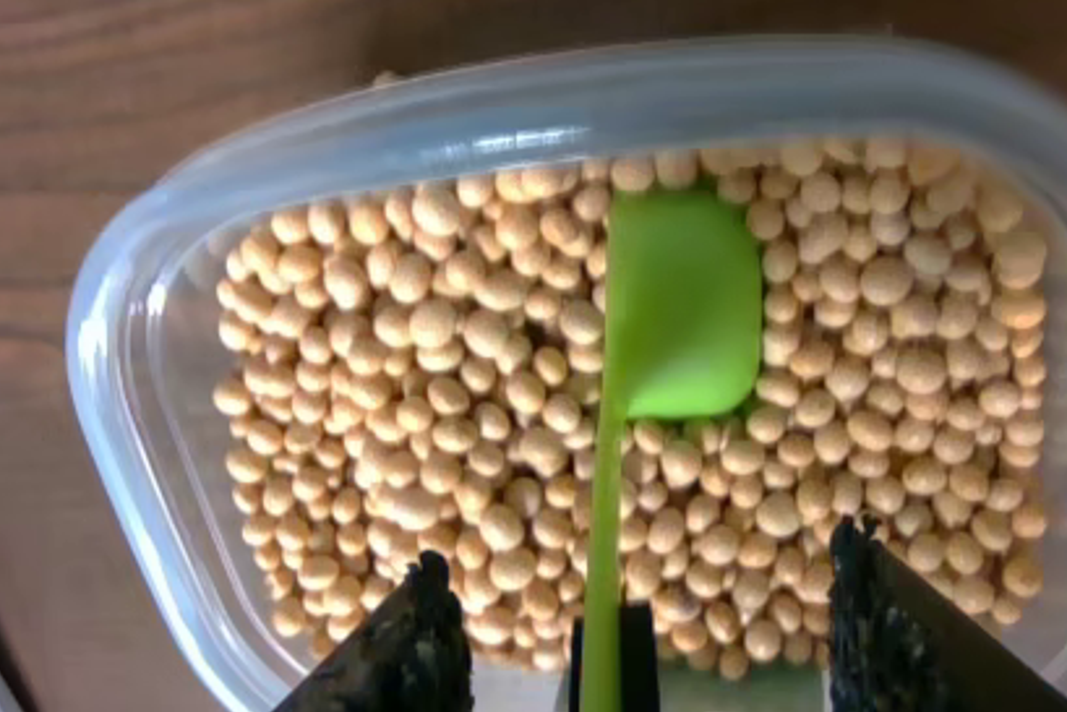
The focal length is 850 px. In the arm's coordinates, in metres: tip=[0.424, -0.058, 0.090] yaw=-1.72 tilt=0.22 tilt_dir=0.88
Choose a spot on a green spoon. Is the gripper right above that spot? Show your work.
Green spoon: pixel (682, 316)
Spot straight below the gripper: (675, 444)
Offset right in the image ≈ 0.001 m
Offset up in the image ≈ 0.022 m
Image right, in the arm's axes = (cos(yaw), sin(yaw)) = (cos(-1.72), sin(-1.72)) = (-0.149, -0.989)
Image up, in the arm's axes = (-sin(yaw), cos(yaw)) = (0.989, -0.149)
Move = offset right × image right + offset up × image up = 0.001 × (-0.149, -0.989) + 0.022 × (0.989, -0.149) = (0.022, -0.004) m
New position = tip + move = (0.424, -0.058) + (0.022, -0.004) = (0.446, -0.062) m
Length of the move = √(0.022² + (-0.004)²) = 0.022 m
Lined up (within 0.02 m)? 0.022 ≥ 0.02, so no
